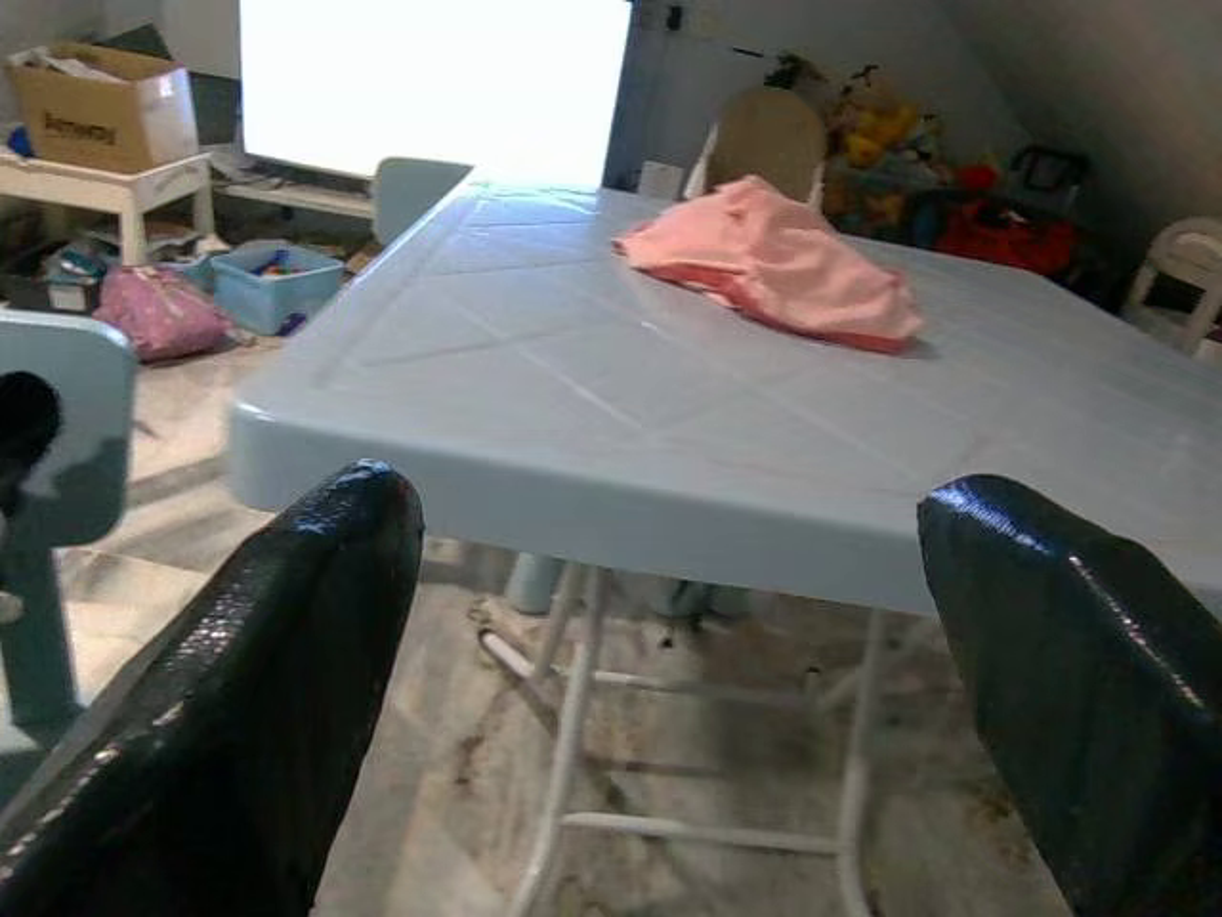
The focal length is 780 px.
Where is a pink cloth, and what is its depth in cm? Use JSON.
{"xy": [749, 247], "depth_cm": 56.1}
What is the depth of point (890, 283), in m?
0.54
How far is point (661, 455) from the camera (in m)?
0.31
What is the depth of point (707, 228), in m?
0.60
